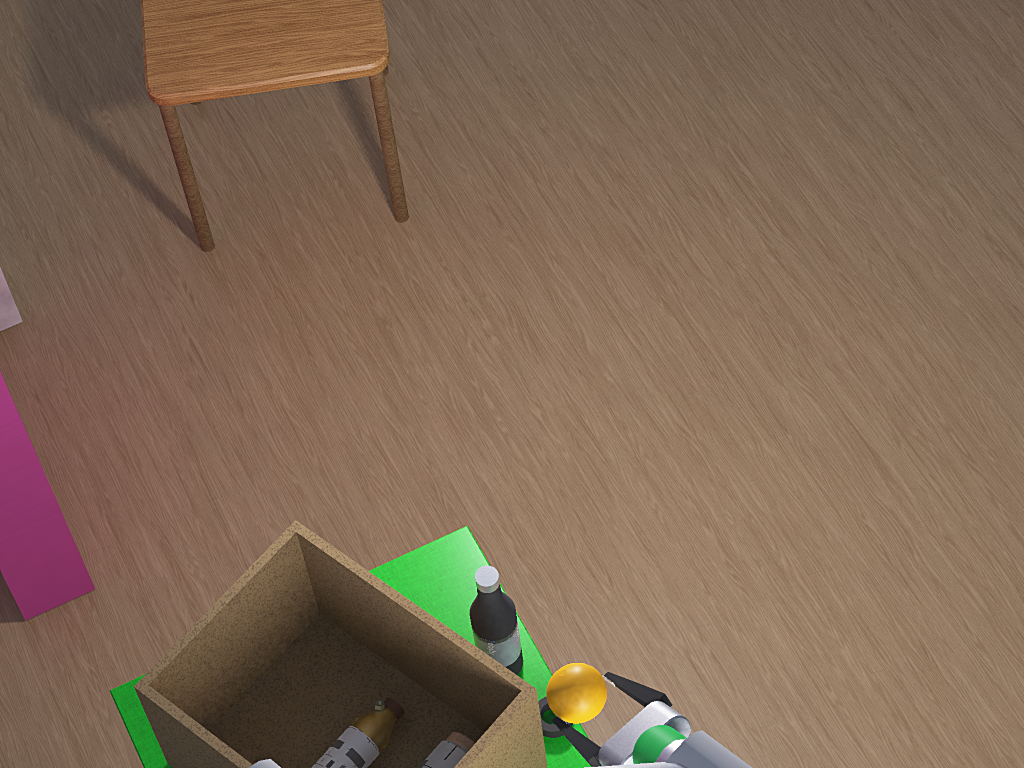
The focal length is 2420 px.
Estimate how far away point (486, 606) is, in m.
3.073
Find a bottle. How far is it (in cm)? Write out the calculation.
Location: (495, 621)
Edges: (471, 625), (516, 617)
Size in pixels = √((516 - 471)² + (625 - 617)²) = 46 px
True size ≈ 5.9 cm
Depth = focal length · true size / size in pixels = 2420 · 5.9 / 46 = 310.4 cm
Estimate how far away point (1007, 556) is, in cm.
418.4
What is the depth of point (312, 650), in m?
3.257
